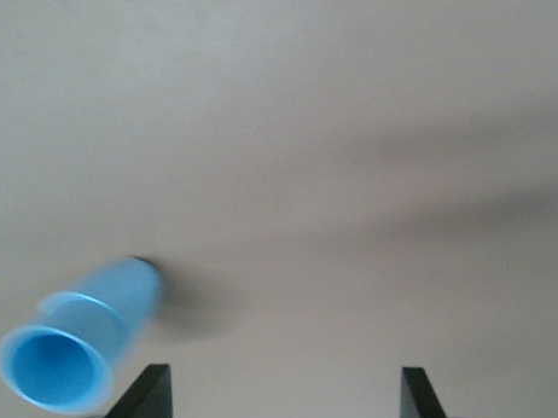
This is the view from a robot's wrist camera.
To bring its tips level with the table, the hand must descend 30.4 centimetres.
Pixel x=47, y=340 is 12.3 centimetres above the table.
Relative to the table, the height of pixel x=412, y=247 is 0.0 centimetres.
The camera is 43.9 centimetres above the table.
